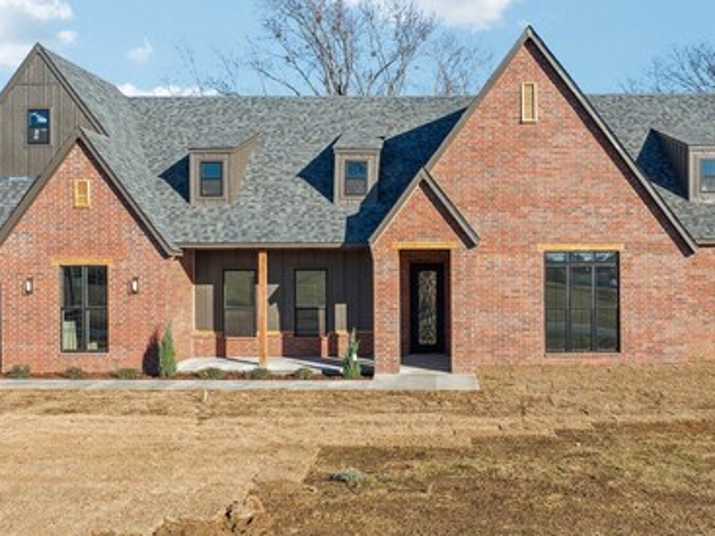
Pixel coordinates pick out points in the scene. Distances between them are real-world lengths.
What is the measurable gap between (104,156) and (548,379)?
13.4 metres

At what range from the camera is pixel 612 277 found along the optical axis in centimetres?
2154

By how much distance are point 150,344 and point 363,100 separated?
11261mm

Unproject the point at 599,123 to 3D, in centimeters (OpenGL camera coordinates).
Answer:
(669, 399, -2100)

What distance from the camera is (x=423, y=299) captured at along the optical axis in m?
24.6

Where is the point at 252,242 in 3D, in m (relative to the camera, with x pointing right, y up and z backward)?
(-2.98, 0.75, -22.72)

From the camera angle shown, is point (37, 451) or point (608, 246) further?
point (608, 246)

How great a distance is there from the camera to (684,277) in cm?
2159

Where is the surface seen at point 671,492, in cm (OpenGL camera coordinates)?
(444, -316, -1097)

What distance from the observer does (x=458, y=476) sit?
12.0 metres

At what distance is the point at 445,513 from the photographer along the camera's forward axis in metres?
10.4

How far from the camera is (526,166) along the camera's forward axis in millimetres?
21582

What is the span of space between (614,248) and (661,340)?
9.43 feet

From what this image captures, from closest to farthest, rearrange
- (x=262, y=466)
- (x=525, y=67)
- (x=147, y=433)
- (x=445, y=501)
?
(x=445, y=501)
(x=262, y=466)
(x=147, y=433)
(x=525, y=67)

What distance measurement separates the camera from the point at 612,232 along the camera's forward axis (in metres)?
21.3

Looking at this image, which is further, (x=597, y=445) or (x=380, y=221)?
(x=380, y=221)

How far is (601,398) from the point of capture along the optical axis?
1753 centimetres

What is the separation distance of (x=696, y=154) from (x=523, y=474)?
49.1 ft

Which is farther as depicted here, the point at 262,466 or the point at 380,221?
the point at 380,221

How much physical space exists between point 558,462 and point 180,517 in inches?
230

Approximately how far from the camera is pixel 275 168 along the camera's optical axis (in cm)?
2518

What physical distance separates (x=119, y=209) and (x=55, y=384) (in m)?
4.81

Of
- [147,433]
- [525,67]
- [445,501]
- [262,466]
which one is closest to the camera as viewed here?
[445,501]
